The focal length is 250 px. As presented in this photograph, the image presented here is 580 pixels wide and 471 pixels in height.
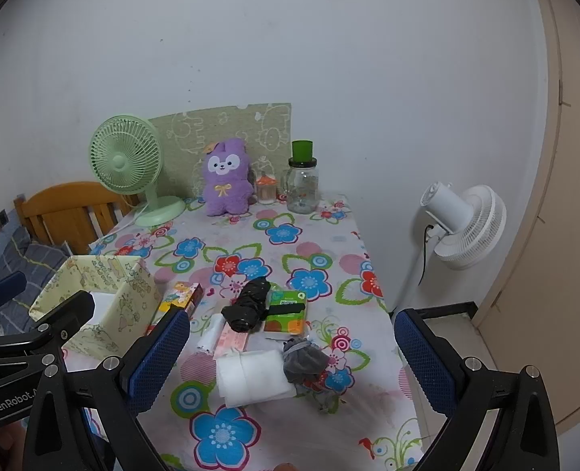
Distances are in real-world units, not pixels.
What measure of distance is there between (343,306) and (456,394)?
0.350 m

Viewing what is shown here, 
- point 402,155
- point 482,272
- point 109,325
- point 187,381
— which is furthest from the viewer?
point 482,272

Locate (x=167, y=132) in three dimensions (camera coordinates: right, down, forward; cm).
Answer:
(-39.6, -33.4, 68.0)

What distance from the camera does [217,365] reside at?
0.276m

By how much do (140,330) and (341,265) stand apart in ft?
1.277

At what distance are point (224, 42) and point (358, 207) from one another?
0.692 meters

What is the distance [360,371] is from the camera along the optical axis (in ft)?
0.956

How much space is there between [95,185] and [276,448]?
99.2 centimetres

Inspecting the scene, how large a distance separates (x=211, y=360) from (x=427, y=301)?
118.9 centimetres

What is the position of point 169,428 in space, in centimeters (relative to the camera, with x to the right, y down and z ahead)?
(-15.3, 24.1, 21.3)

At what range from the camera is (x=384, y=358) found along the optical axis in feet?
0.999

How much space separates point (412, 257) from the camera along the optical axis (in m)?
0.935

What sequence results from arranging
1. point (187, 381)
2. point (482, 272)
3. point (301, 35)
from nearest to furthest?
1. point (187, 381)
2. point (301, 35)
3. point (482, 272)

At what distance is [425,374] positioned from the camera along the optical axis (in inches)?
2.86

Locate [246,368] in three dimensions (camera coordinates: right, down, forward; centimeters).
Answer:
(-5.5, 16.6, 27.4)

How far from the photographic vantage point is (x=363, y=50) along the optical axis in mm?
549

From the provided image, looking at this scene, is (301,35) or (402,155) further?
(402,155)

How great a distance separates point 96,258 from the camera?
355 mm

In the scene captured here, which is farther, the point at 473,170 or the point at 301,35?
the point at 473,170

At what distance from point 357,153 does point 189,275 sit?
59.2 cm

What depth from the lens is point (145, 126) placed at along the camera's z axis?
0.482m

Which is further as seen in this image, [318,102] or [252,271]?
[318,102]

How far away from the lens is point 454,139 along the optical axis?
67.5 cm
